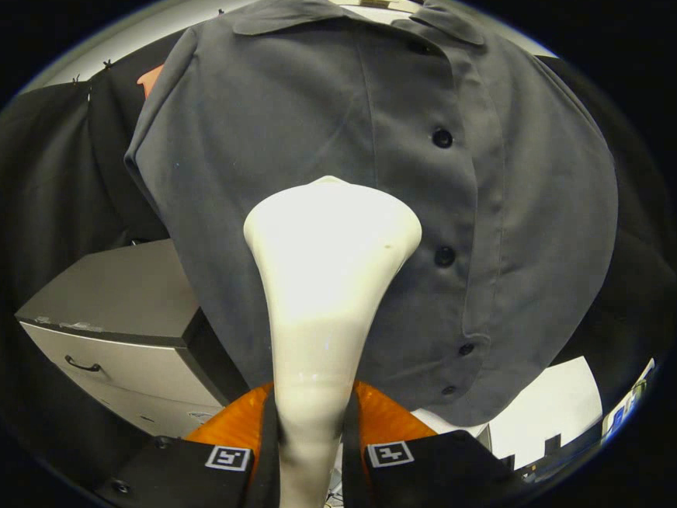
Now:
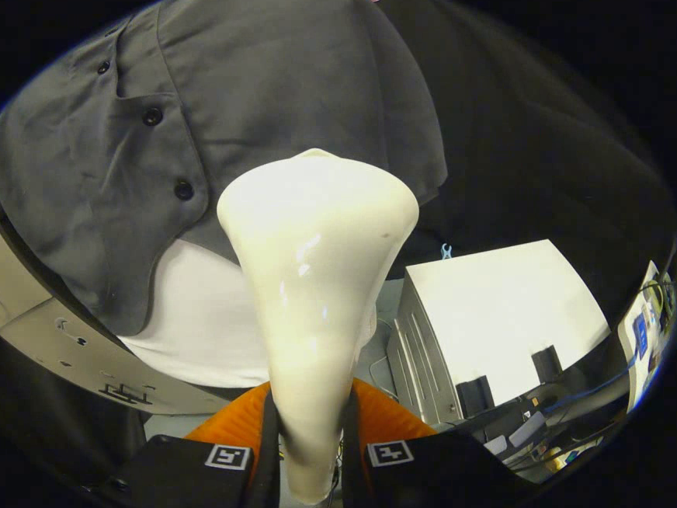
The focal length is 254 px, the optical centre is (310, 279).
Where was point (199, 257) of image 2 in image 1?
[425, 415]
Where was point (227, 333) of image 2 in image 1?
hidden
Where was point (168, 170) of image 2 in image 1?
[457, 381]
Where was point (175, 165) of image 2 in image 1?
[463, 380]
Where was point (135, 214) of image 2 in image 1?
[411, 396]
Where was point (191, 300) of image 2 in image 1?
hidden
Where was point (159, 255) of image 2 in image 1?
hidden
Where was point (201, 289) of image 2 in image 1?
hidden
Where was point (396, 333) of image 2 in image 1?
hidden
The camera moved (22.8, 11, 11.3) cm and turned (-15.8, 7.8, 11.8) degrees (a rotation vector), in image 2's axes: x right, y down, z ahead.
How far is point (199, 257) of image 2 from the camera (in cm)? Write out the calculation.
In image 1: (425, 415)
Lens distortion: too large to triangulate
Depth ≈ 19.8 cm
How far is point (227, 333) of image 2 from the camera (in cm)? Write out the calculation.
In image 1: hidden, so can't triangulate
Depth ≈ 26.0 cm
